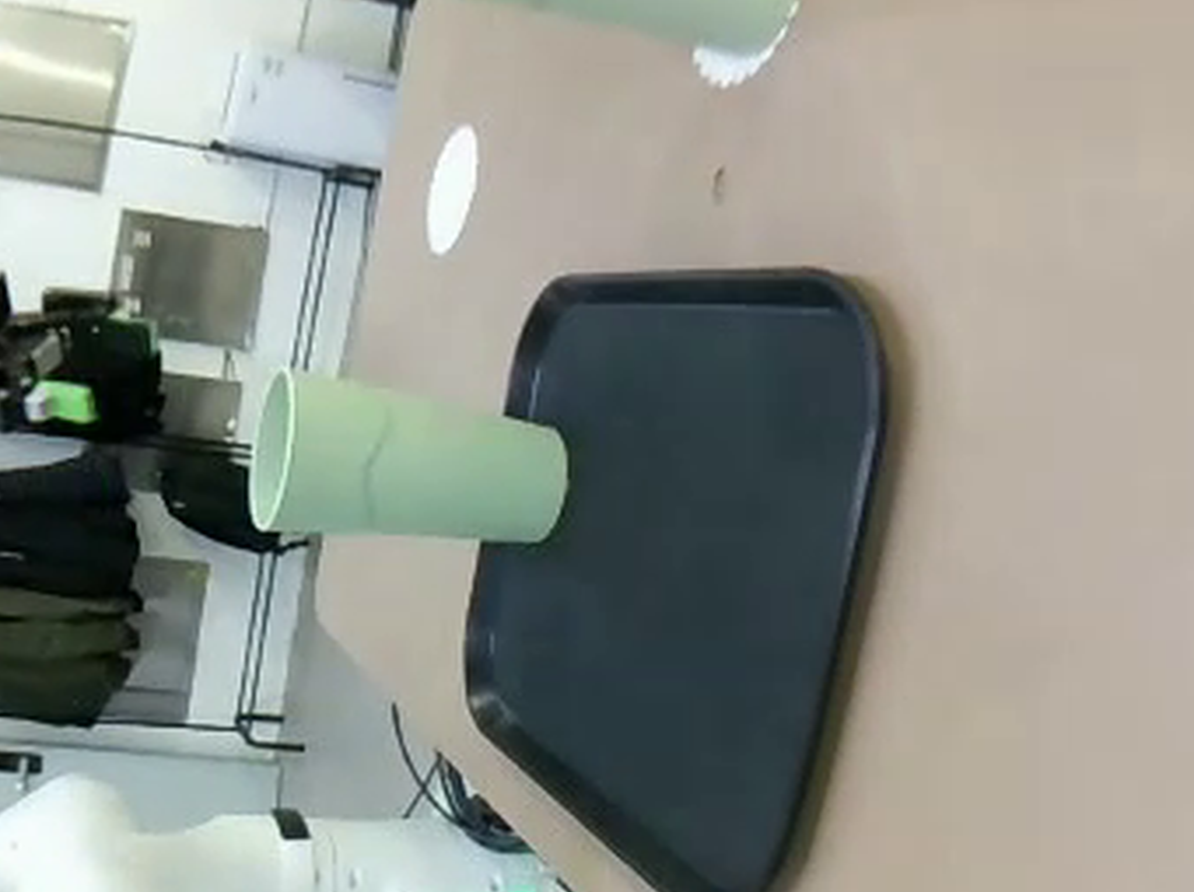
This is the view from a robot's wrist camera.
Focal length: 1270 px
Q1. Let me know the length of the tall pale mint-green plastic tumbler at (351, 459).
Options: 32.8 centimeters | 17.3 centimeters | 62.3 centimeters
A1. 17.3 centimeters

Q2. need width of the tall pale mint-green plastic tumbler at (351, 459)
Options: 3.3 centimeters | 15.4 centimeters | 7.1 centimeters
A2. 7.1 centimeters

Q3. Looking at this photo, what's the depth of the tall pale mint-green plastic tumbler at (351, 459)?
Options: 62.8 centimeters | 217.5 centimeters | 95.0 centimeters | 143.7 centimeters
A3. 62.8 centimeters

